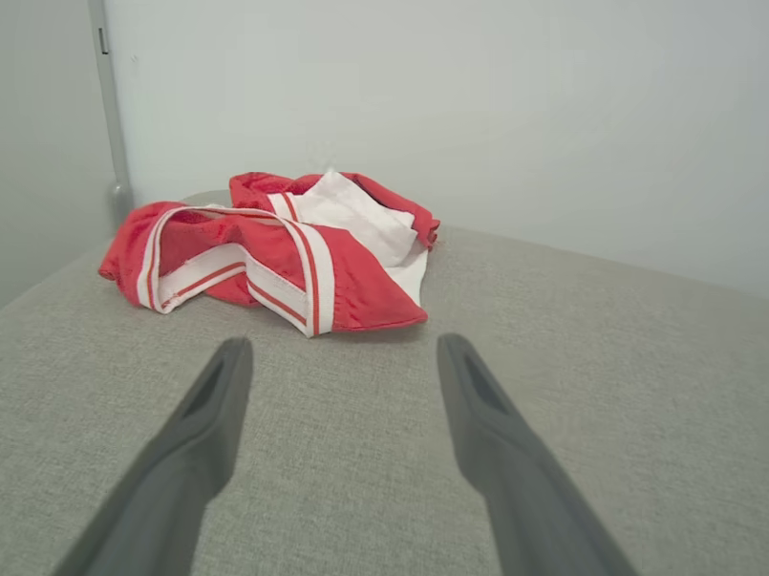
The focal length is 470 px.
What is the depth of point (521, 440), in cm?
7.3
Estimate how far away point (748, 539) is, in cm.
21.7
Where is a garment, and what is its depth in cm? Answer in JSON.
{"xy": [275, 251], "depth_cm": 28.8}
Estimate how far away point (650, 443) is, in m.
0.257
